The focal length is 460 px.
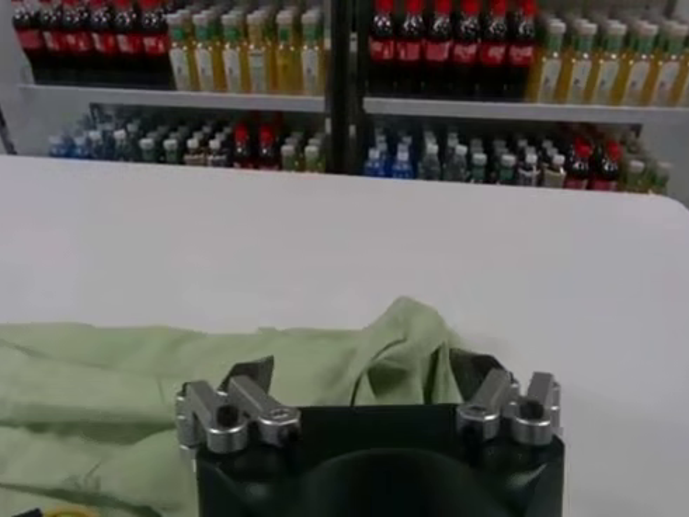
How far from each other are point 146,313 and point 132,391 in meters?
0.094

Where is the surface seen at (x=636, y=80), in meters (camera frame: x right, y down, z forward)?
(0.741, -0.450, 1.163)

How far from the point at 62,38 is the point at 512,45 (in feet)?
3.905

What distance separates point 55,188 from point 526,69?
111.2cm

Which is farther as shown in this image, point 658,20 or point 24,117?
point 24,117

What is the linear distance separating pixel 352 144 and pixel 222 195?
739mm

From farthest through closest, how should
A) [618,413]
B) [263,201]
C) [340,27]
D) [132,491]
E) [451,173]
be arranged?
[451,173] > [340,27] > [263,201] > [618,413] > [132,491]

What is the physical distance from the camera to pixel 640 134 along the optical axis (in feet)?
4.970

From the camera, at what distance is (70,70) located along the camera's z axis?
1312 mm

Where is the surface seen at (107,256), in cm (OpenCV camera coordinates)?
(-23.0, -0.2, 45.1)

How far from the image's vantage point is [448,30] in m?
1.172

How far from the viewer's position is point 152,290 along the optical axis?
0.409 meters

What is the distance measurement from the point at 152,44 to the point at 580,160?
1.202 m

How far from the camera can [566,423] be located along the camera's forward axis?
299 mm

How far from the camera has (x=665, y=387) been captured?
0.325 m

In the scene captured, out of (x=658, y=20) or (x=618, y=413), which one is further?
(x=658, y=20)

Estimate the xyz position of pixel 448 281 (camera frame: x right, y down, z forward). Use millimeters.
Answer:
(96, 21, 427)

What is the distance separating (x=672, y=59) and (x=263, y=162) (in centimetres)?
109.7

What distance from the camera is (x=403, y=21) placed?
3.869ft

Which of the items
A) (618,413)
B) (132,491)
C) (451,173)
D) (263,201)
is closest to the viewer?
(132,491)

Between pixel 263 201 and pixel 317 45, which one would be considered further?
pixel 317 45

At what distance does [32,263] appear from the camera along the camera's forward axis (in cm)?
44.2

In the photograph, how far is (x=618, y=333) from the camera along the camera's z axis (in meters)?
0.372
